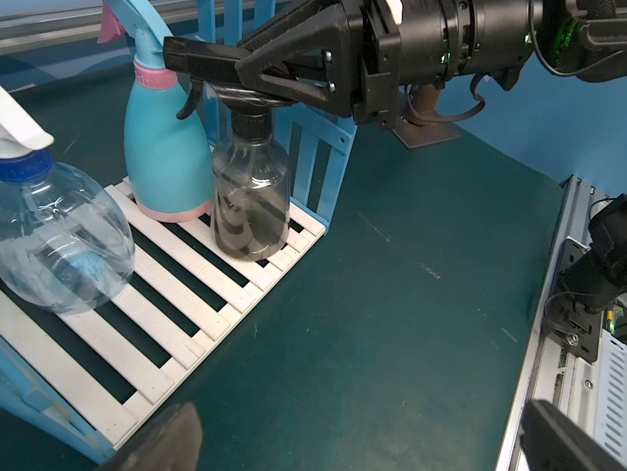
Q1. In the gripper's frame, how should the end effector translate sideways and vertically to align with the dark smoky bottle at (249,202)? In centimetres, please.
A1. Left: 10.0 centimetres, then down: 4.4 centimetres.

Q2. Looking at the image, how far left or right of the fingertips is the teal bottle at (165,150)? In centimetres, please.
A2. Left: 17.5 centimetres.

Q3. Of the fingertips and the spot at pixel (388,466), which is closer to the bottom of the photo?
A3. The spot at pixel (388,466).

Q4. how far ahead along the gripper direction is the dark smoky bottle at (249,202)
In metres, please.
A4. Around 0.207 metres.

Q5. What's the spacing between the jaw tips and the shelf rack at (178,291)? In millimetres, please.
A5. Around 279 millimetres.

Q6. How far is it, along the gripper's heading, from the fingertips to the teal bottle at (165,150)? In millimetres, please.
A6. Around 227 millimetres.

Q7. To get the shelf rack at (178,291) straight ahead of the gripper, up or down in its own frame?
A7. Down.

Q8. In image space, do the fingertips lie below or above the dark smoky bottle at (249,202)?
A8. Below.

